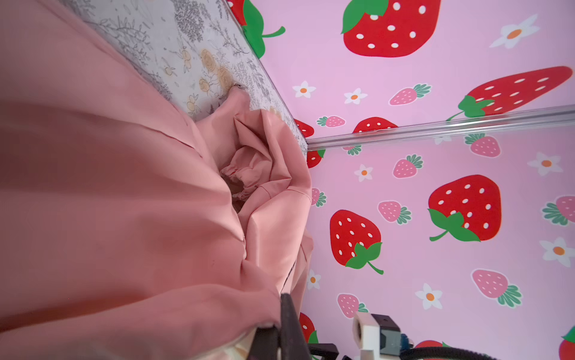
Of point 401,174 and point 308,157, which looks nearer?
point 401,174

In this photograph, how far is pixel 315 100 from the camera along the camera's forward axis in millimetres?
599

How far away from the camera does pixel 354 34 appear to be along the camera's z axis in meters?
0.410

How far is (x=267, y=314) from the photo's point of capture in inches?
3.13

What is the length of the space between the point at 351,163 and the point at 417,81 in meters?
0.306

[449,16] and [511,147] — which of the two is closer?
[449,16]

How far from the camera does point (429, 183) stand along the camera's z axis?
634 millimetres

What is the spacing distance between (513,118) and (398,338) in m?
0.721

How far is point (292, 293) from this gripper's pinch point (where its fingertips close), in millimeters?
420

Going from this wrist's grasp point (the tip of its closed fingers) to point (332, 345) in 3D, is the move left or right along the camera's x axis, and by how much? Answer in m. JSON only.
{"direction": "right", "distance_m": 0.079}

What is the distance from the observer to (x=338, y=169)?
2.518 ft

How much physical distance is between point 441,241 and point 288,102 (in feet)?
1.941

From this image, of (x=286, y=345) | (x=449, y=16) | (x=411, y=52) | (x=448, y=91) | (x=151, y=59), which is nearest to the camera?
(x=286, y=345)

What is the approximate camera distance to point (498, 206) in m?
0.554

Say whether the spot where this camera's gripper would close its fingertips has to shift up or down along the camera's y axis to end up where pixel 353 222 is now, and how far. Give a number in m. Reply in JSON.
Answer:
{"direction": "down", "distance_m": 0.058}

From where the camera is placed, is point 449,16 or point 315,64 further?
point 315,64

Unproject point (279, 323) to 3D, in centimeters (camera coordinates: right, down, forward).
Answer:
(0.0, 4.7, 7.5)

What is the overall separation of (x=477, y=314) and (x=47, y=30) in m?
0.870

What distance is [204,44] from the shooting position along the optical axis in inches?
11.70

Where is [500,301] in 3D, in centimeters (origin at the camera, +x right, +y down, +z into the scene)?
(55.8, 26.4, 50.6)

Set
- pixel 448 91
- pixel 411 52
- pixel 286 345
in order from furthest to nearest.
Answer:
pixel 448 91 → pixel 411 52 → pixel 286 345

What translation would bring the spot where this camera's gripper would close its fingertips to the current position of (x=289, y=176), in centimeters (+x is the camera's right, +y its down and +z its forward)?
(1.6, -6.8, 21.4)

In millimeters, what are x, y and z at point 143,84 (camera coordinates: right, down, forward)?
(-129, -94, 192)

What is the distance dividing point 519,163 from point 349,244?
1.666ft

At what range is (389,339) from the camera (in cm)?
22.7

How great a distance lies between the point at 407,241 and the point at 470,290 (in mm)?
172

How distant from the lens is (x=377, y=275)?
2.064 ft
